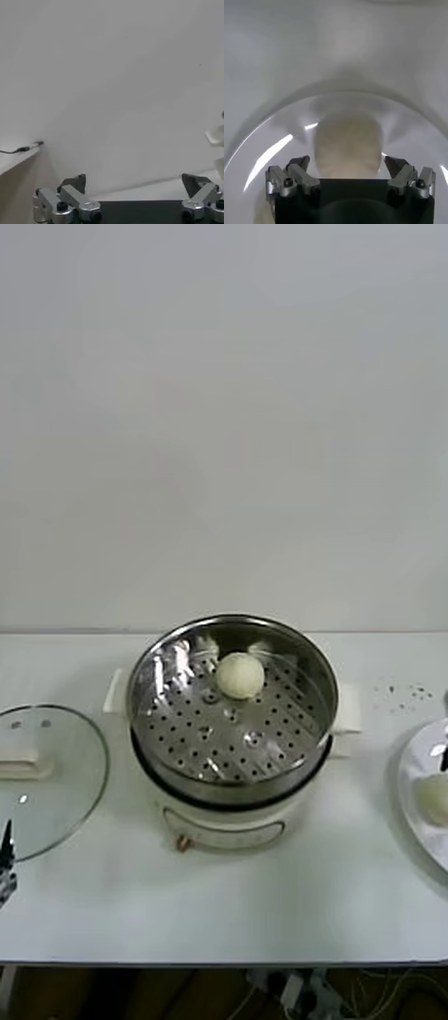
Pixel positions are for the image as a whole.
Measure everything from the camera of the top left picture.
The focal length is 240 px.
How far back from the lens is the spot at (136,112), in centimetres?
74.6 centimetres

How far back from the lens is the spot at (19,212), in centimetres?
82.6 centimetres

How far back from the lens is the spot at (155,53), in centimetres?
72.0 centimetres

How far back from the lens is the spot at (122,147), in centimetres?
76.2 centimetres

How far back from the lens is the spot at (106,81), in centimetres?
74.7 centimetres

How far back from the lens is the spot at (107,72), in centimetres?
74.4 centimetres

